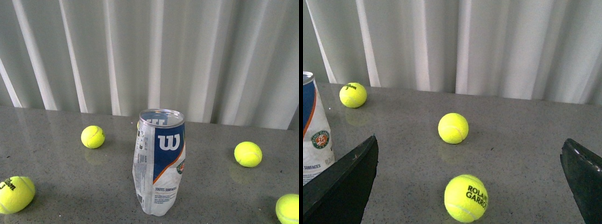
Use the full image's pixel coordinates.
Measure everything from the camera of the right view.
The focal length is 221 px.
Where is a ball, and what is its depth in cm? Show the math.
Position in the image: (466, 197)
Opposite edges: (444, 198), (488, 198)
Span in the image = 488 - 444 = 44 px
True span: about 6.5 cm
Distance from the camera = focal length * true span / span in the image = 221 * 6.5 / 44 = 32.6 cm
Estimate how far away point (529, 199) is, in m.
0.38
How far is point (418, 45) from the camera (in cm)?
63.6
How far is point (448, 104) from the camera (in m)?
0.63
